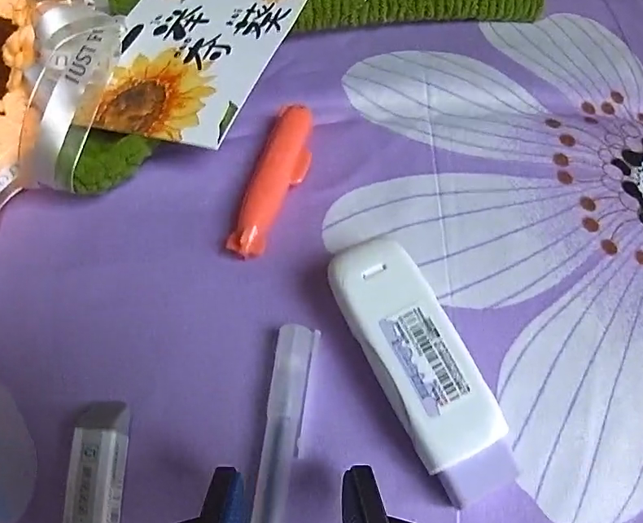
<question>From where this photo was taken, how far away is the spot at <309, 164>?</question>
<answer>18.8 cm.</answer>
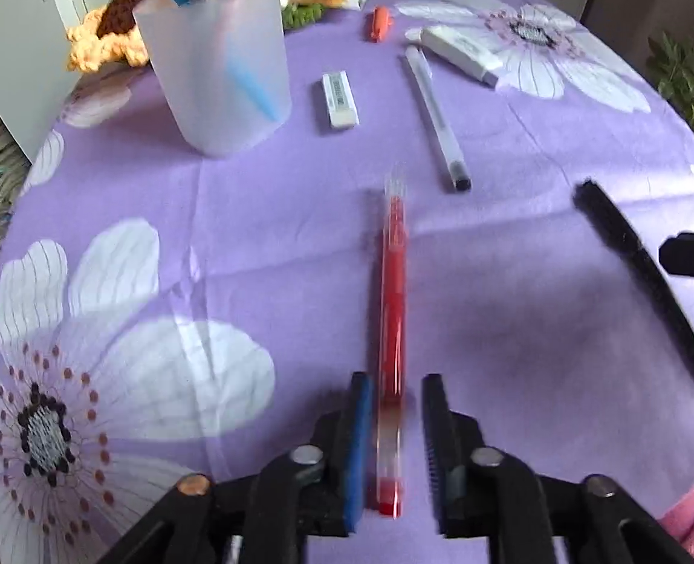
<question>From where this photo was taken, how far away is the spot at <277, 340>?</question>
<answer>14.5 cm.</answer>
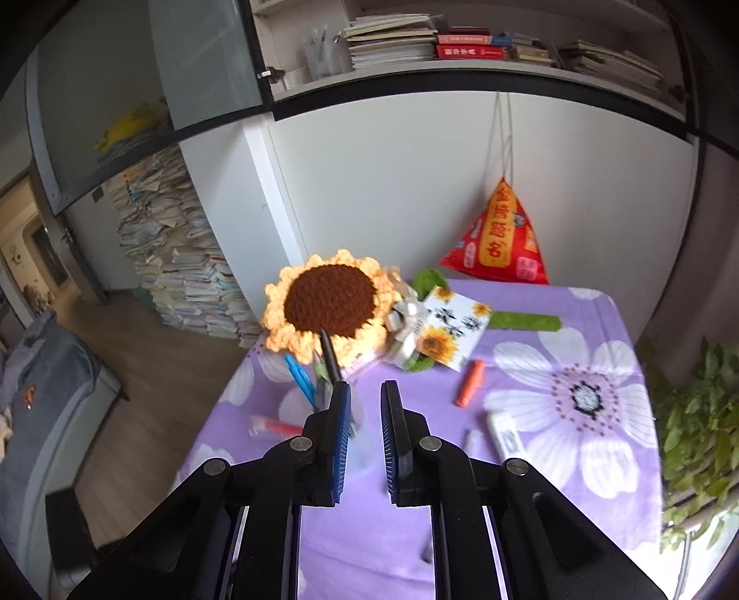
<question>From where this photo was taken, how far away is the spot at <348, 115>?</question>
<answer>48.1 cm.</answer>
